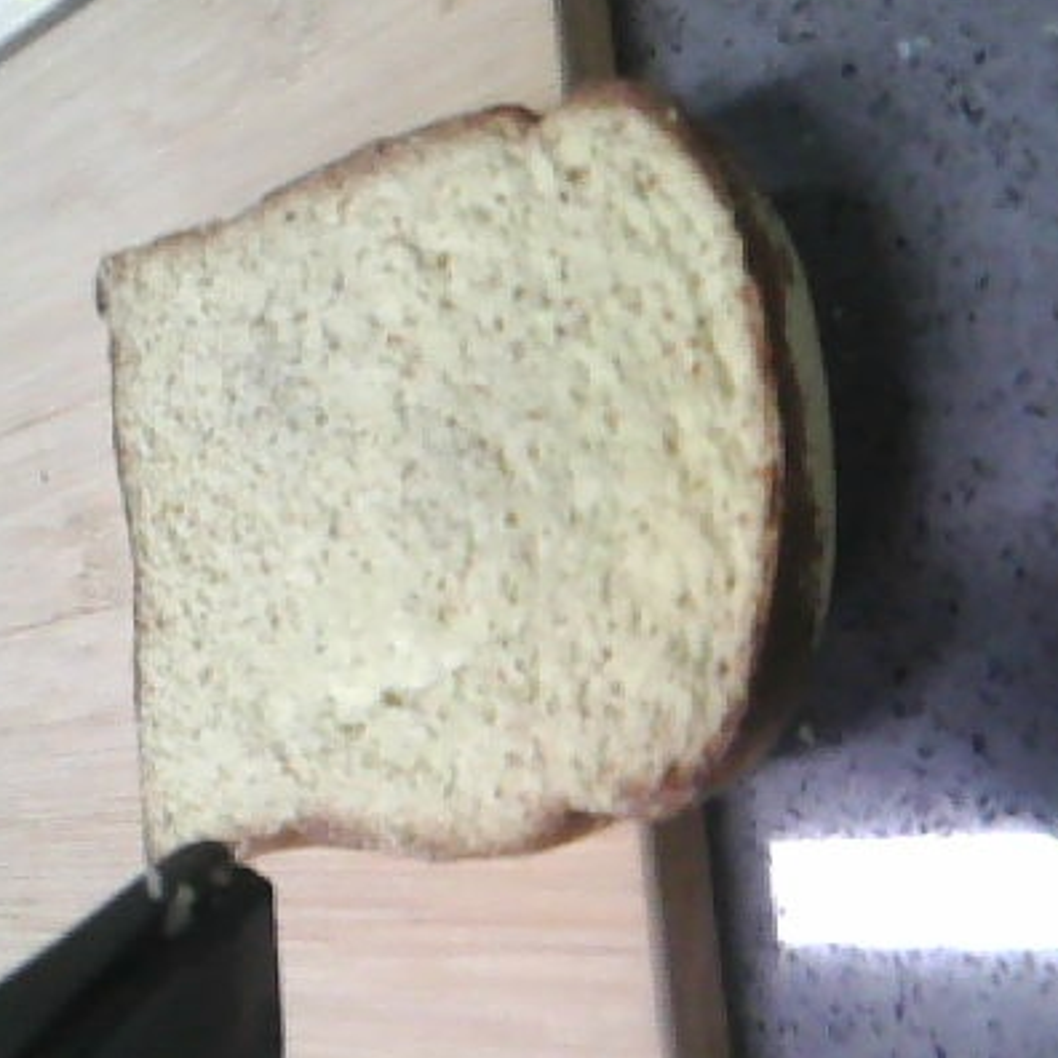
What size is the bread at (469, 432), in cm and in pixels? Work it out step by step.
Physical size ≈ 11.1 cm
Endpoints: (443, 123), (505, 849)
Size in pixels = √((505 - 443)² + (849 - 123)²) = 729 px
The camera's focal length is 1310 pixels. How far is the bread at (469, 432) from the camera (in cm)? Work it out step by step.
Distance from the camera = focal length × physical size / size in pixels = 1310 × 11.1 / 729 = 19.9 cm
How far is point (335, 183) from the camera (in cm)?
21.8
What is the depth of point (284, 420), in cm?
22.6
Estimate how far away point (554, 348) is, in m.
0.190
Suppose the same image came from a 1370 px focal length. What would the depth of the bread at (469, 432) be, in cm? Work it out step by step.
Distance from the camera = focal length × physical size / size in pixels = 1370 × 11.1 / 729 = 20.9 cm
